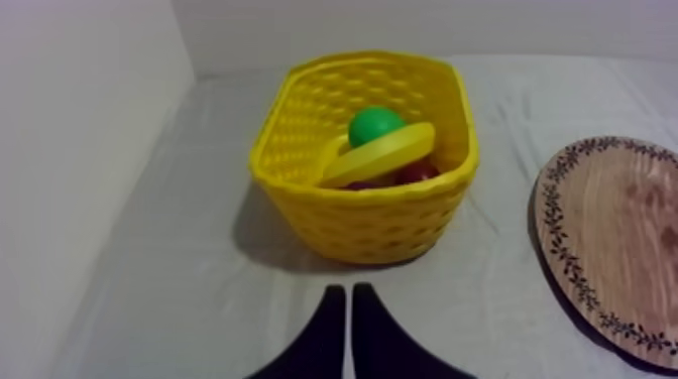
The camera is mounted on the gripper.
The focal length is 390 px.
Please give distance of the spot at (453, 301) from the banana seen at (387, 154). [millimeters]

147

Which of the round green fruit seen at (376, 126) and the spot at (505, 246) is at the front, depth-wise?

spot at (505, 246)

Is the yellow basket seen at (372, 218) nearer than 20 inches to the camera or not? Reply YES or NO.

YES

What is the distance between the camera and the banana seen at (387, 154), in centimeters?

36.2

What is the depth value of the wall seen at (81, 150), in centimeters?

38.9

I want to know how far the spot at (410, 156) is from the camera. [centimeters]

37.2

